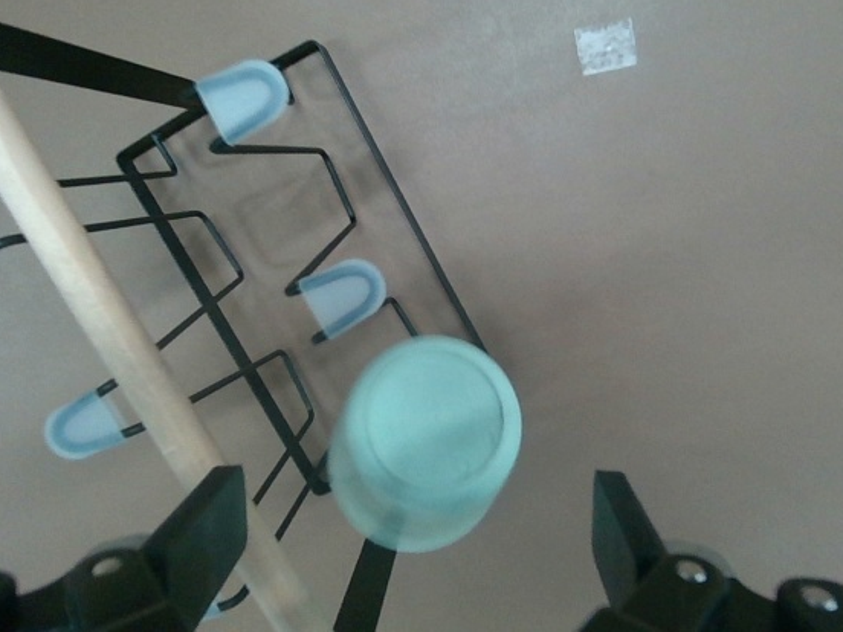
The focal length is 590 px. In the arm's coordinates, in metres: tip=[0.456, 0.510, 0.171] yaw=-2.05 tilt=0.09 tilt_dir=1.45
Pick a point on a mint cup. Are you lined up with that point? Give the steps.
Mint cup: pixel (426, 434)
Spot straight below the gripper: (443, 415)
Error right in the image ≈ -0.006 m
Error up in the image ≈ -0.006 m
Image right, in the arm's axes = (cos(yaw), sin(yaw)) = (cos(-2.05), sin(-2.05)) = (-0.461, -0.887)
Image up, in the arm's axes = (-sin(yaw), cos(yaw)) = (0.887, -0.461)
Move = error right × image right + error up × image up = -0.006 × (-0.461, -0.887) + (-0.006) × (0.887, -0.461) = (-0.003, 0.008) m
Goal = tip + move = (0.456, 0.510) + (-0.003, 0.008) = (0.453, 0.518) m
Length of the move = √((-0.003)² + 0.008²) = 0.009 m
Lined up (within 0.02 m)? 0.009 < 0.02, so yes
